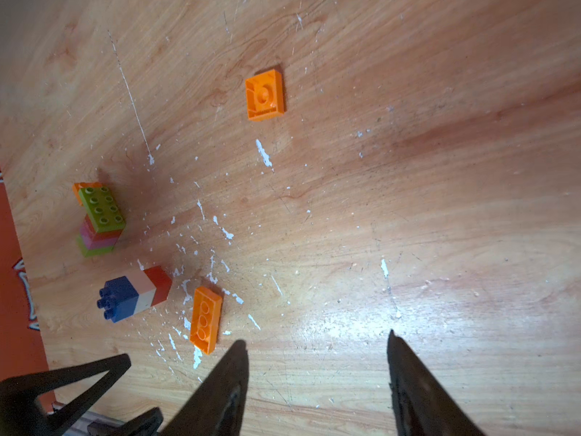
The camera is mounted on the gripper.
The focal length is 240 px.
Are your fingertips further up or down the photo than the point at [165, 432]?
up
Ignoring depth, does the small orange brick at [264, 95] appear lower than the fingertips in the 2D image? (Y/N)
N
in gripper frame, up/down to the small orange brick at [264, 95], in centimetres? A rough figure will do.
up by 8
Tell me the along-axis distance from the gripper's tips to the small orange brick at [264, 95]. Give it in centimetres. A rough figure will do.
16
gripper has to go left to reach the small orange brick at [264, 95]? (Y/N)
Y
